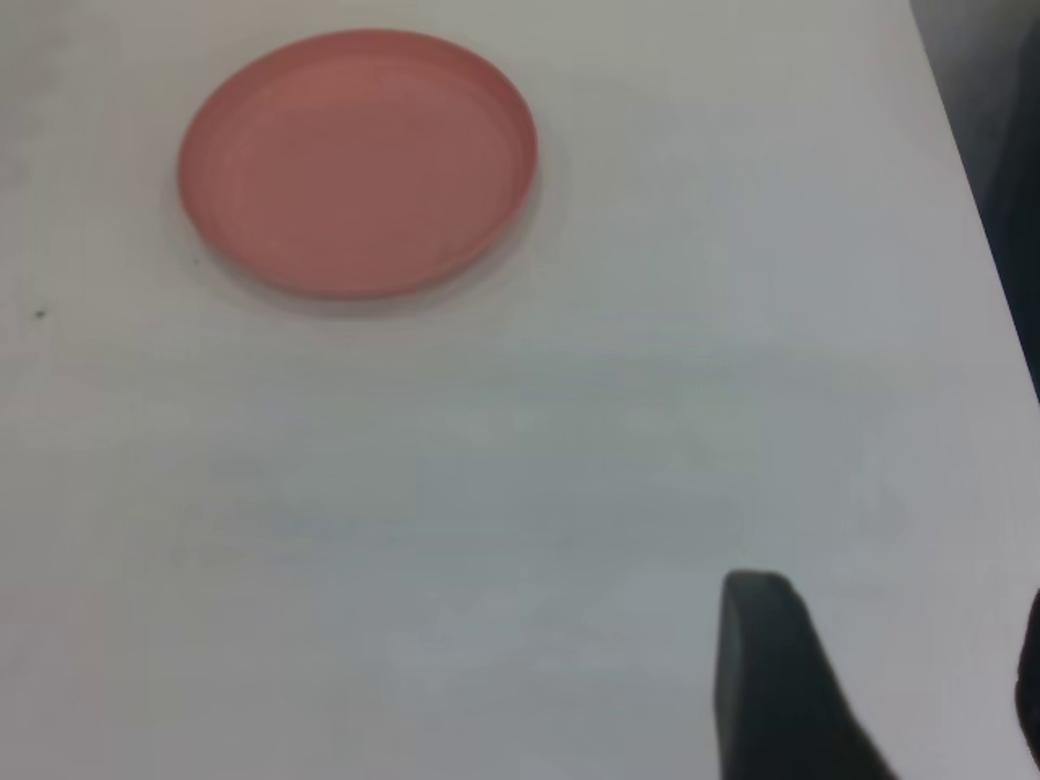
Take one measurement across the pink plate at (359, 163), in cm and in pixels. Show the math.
Real size: about 20.7 cm
Edge pixels: (179, 164), (537, 164)
Size in pixels = 537 - 179 = 358 px
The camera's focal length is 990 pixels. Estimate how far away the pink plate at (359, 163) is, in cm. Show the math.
Distance from the camera = focal length * real size / size in pixels = 990 * 20.7 / 358 = 57.2 cm
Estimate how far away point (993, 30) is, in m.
0.789
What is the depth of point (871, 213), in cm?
55.9
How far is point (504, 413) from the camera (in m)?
0.496
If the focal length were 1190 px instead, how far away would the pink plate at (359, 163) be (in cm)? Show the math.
Distance from the camera = focal length * real size / size in pixels = 1190 * 20.7 / 358 = 68.8 cm
